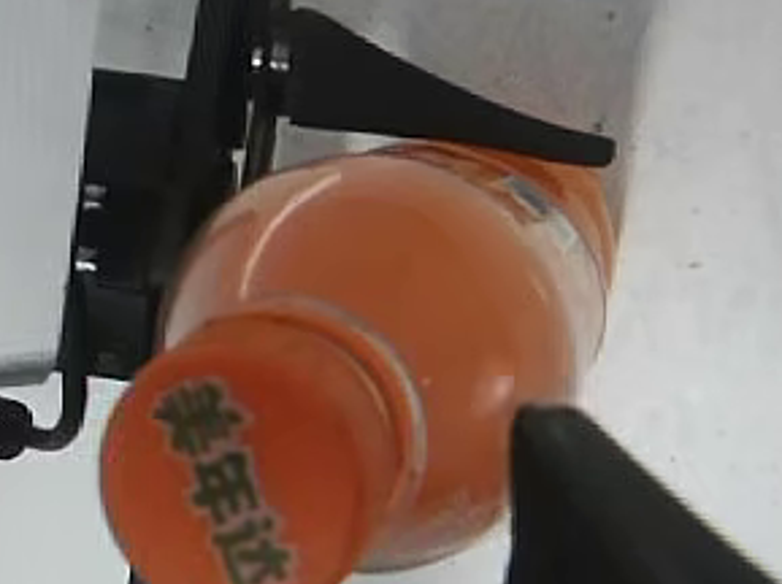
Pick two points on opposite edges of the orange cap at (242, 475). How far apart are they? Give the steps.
Physical span ≈ 3.3 cm
Opposite edges: (126, 551), (392, 379)
Span in pixels = √((392 − 126)² + (551 − 379)²) = 317 px
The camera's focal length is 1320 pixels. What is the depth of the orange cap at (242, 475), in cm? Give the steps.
Depth = focal length × physical span / span in pixels = 1320 × 3.3 / 317 = 13.7 cm
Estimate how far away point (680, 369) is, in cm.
35.0
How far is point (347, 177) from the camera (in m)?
0.192
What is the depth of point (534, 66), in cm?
35.1
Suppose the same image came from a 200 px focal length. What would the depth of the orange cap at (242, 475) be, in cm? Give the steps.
Depth = focal length × physical span / span in pixels = 200 × 3.3 / 317 = 2.1 cm
